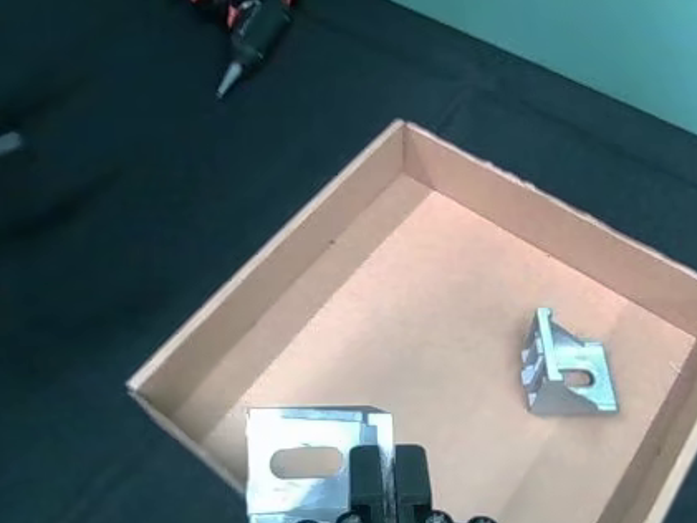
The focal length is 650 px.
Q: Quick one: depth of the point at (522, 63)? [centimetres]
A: 44 cm
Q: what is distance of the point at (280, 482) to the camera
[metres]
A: 0.17 m
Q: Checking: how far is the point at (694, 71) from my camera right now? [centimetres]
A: 66 cm
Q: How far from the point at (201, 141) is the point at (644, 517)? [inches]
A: 12 in
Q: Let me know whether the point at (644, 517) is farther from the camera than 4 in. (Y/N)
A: Y
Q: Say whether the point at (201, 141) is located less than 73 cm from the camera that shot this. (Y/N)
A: Y
